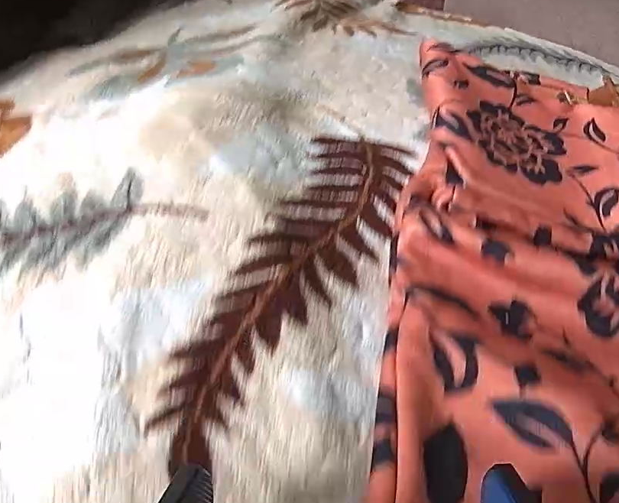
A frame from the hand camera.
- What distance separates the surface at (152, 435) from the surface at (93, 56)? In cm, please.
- 33 centimeters
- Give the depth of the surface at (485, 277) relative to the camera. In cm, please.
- 19 centimeters
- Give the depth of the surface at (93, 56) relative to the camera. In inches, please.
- 14 inches
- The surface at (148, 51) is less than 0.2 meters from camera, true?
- no
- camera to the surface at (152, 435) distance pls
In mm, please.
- 140 millimeters
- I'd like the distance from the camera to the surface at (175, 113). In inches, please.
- 10 inches
